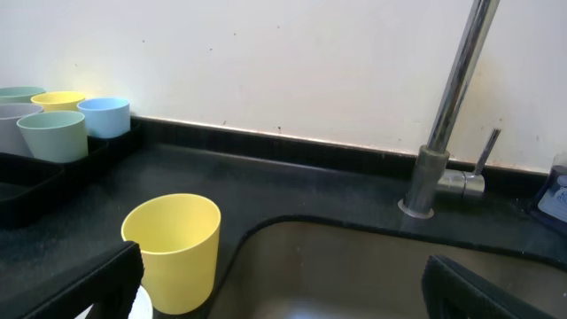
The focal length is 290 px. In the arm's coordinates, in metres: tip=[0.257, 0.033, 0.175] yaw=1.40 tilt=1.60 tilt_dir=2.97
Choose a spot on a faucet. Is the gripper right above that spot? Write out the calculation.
Faucet: at (434, 180)
Spot straight below the gripper: below the image
Offset right in the image ~ 0.204 m
Offset up in the image ~ 0.269 m
Image right, in the arm's axes = (cos(yaw), sin(yaw)) = (cos(1.40), sin(1.40)) = (0.170, 0.985)
Image up, in the arm's axes = (-sin(yaw), cos(yaw)) = (-0.985, 0.170)
Move = offset right * image right + offset up * image up = 0.204 * (0.170, 0.985) + 0.269 * (-0.985, 0.170) = (-0.230, 0.247) m
Goal = tip + move = (0.257, 0.033) + (-0.230, 0.247) = (0.027, 0.280) m
Distance to move = sqrt((-0.230)**2 + 0.247**2) = 0.338 m
Lined up (within 0.02 m)? 0.338 >= 0.02, so no
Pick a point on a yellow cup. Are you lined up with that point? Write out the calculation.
Yellow cup: at (172, 224)
Spot straight below the gripper: below the image
Offset right in the image ~ -0.103 m
Offset up in the image ~ 0.147 m
Image right, in the arm's axes = (cos(yaw), sin(yaw)) = (cos(1.40), sin(1.40)) = (0.170, 0.985)
Image up, in the arm's axes = (-sin(yaw), cos(yaw)) = (-0.985, 0.170)
Move = offset right * image right + offset up * image up = -0.103 * (0.170, 0.985) + 0.147 * (-0.985, 0.170) = (-0.162, -0.076) m
Goal = tip + move = (0.257, 0.033) + (-0.162, -0.076) = (0.095, -0.043) m
Distance to move = sqrt((-0.162)**2 + (-0.076)**2) = 0.179 m
Lined up (within 0.02 m)? 0.179 >= 0.02, so no
